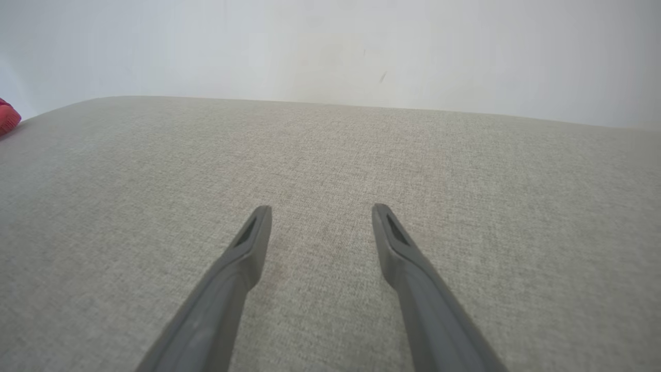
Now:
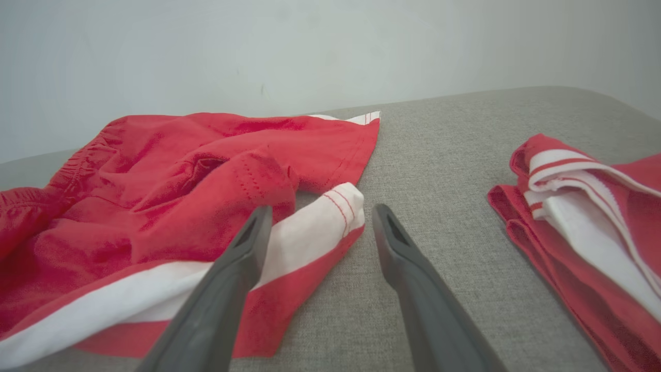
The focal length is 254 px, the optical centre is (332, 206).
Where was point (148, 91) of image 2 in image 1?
[268, 46]
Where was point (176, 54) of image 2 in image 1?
[310, 12]
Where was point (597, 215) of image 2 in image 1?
out of view
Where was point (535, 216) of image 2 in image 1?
out of view
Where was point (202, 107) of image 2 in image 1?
[317, 76]
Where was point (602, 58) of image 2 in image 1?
out of view
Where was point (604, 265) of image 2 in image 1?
out of view
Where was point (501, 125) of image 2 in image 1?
out of view
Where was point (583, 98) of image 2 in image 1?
out of view
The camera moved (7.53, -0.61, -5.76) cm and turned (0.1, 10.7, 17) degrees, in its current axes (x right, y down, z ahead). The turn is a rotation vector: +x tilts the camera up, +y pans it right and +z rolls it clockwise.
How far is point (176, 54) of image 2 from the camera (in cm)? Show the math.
In image 1: (310, 12)
Lens distortion: small
Without the rotation = (310, 12) rotated by (-0.1, -10.7, -17) degrees = (202, 25)
Parallax in y = 25 - 54 = -29 px
Pixels from centre = 25 - 206 = -181 px
Depth = (focal length * move down - pixels from centre * move ahead) / parallax = (254 * (-0.61) - (-181) * (-5.76)) / (-29) = (-154.94 - 1042.56) / (-29) = -1197.5 / (-29) = 41.3 cm
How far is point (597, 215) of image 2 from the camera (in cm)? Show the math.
In image 1: out of view, so can't triangulate
Depth by eye ≈ 11.3 cm
